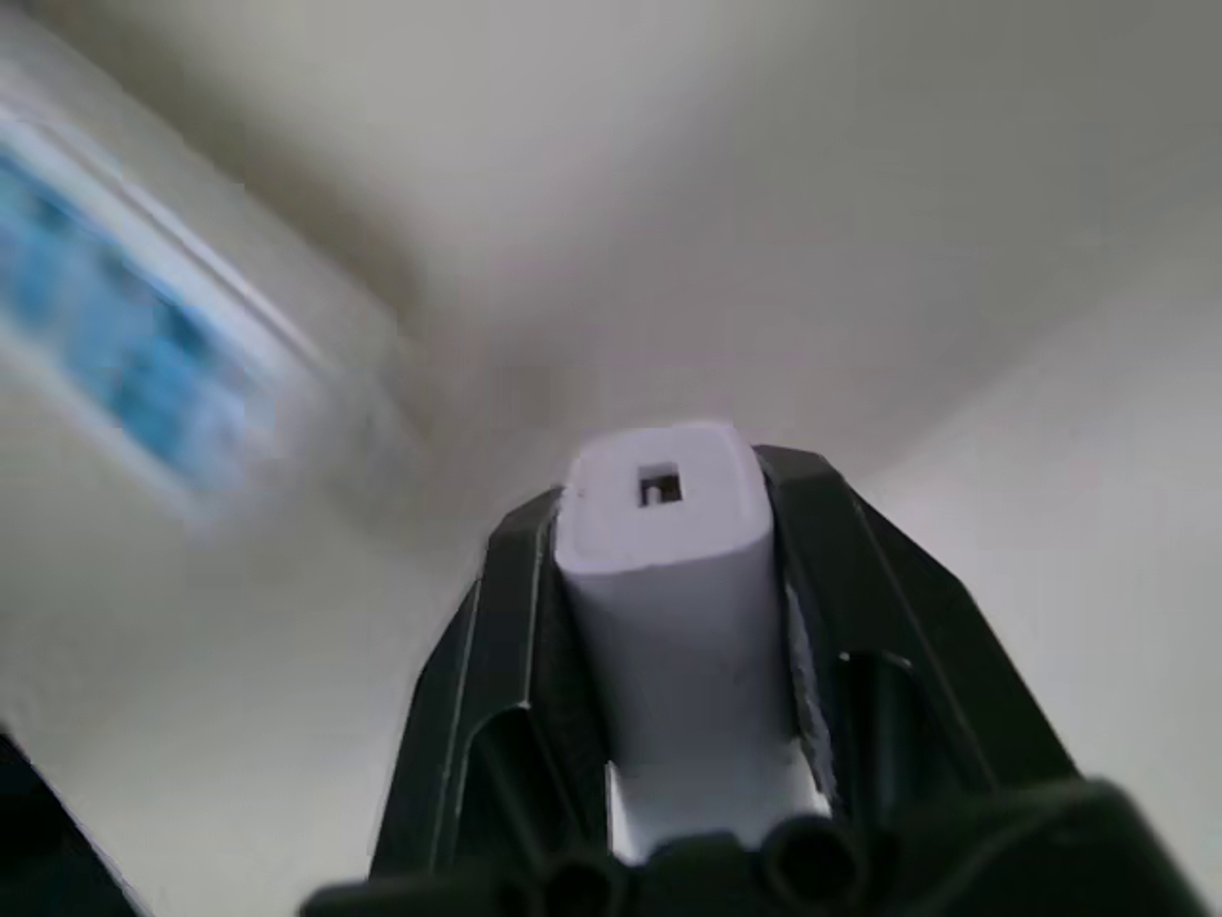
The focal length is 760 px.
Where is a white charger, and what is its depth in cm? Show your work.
Pixel: (667, 575)
Endpoints: (585, 653), (784, 624)
Apparent size = sqrt((784 - 585)^2 + (653 - 624)^2) = 201 px
Real size: about 2.0 cm
Distance = focal length * real size / apparent size = 760 * 2.0 / 201 = 7.6 cm
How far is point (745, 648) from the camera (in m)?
0.07
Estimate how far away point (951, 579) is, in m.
0.07
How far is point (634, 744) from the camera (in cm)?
7.9
